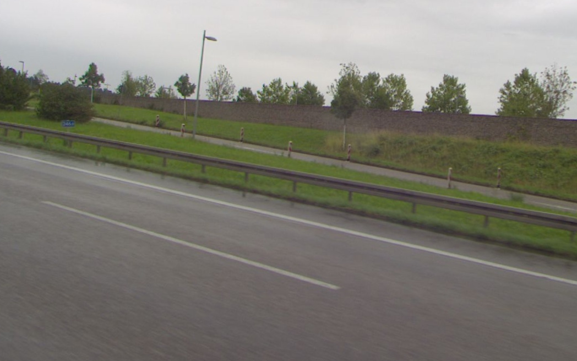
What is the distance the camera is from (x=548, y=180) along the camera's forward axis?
1159 inches

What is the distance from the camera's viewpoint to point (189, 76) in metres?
56.9

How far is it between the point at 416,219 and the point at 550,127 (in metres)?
25.9

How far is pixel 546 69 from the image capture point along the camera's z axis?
3649cm

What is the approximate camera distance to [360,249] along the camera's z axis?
8.71m

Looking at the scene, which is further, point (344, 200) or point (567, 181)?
point (567, 181)

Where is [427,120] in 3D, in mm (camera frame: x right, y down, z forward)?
(11090, -4568, 41991)

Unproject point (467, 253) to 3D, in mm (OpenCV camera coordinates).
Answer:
(3217, 1275, 9472)

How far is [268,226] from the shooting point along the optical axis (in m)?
10.1

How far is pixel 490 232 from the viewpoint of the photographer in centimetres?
1197

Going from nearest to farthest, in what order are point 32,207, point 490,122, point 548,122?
point 32,207 < point 548,122 < point 490,122

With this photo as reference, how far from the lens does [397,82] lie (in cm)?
7532

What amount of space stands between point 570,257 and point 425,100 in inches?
2404

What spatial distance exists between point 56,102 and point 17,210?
2876cm

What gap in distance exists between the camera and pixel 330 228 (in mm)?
10759

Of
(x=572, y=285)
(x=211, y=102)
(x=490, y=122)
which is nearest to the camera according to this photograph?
(x=572, y=285)

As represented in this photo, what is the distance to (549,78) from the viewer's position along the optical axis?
120 ft

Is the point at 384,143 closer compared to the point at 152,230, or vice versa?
the point at 152,230

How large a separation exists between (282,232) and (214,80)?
198 ft

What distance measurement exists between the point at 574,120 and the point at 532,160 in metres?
4.49

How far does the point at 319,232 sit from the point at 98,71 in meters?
69.0

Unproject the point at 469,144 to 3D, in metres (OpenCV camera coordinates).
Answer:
(12.67, -2.37, 36.58)

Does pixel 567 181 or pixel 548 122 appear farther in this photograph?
pixel 548 122
